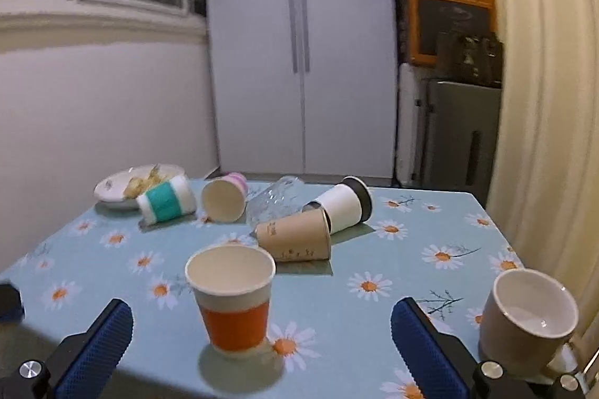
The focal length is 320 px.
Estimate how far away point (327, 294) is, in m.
0.358
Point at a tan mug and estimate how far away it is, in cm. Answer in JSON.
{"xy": [525, 302], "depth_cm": 24.0}
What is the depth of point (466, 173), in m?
1.099
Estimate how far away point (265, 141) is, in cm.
180.0
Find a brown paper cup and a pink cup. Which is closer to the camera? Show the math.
Brown paper cup: pixel (300, 236), depth ≈ 39.0 cm
Pink cup: pixel (224, 195), depth ≈ 52.2 cm
Depths: 39.0 < 52.2
Closer: brown paper cup
